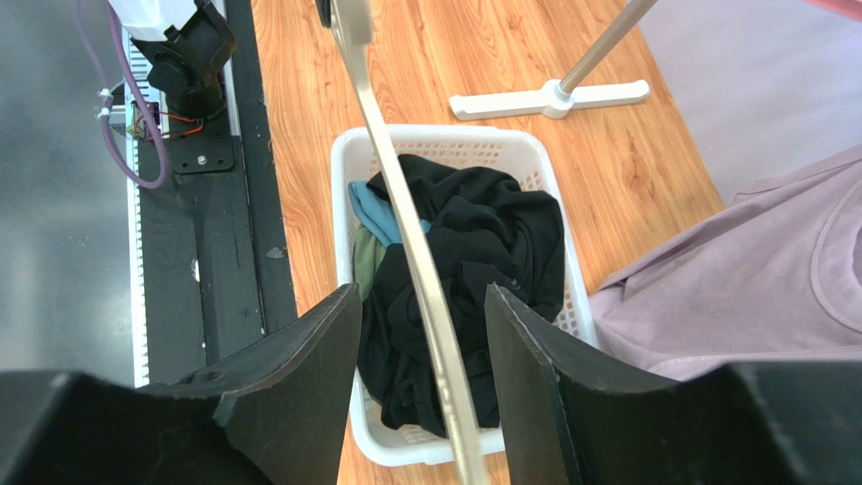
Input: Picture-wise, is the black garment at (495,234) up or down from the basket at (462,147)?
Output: down
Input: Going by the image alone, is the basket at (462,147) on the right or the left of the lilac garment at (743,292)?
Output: left
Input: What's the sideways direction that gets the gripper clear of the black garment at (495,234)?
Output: left
